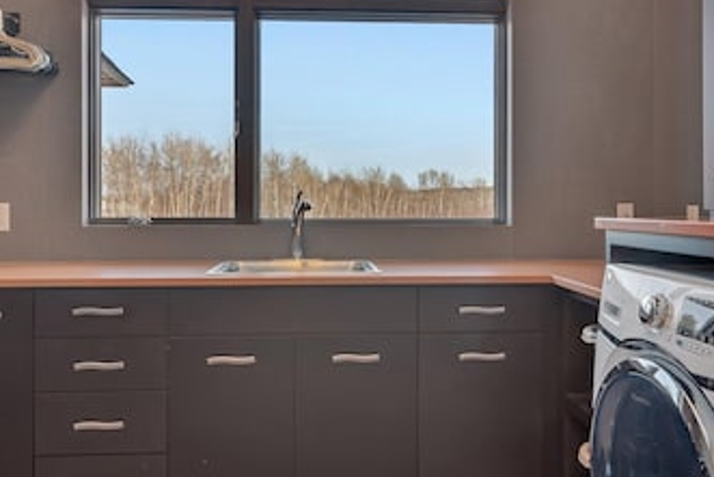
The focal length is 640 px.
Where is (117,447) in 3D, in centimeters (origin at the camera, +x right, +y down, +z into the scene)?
(-80, 69, 214)

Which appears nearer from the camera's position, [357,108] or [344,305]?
[344,305]

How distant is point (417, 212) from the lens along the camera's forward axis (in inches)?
112

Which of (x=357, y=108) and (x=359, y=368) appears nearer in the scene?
(x=359, y=368)

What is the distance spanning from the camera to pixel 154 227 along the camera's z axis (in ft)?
8.86

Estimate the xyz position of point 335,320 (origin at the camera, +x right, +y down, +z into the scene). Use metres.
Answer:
(-0.08, 0.28, 2.19)

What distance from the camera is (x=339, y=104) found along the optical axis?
2.83 m

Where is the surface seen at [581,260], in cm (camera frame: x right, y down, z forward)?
(96, 9, 278)

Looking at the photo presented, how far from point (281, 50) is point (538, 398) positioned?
175cm

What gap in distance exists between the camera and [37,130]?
262cm

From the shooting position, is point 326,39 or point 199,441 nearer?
point 199,441

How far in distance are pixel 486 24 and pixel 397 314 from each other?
1433 mm

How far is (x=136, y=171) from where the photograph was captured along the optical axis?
2.75 m

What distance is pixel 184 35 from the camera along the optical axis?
2.75 m

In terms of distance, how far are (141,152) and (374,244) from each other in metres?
1.09

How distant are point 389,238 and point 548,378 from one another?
0.89 m

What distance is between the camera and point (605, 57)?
279 centimetres

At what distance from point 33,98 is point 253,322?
1390mm

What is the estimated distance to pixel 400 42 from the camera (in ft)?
9.28

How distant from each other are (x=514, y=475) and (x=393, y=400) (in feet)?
1.61

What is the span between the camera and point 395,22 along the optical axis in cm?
281
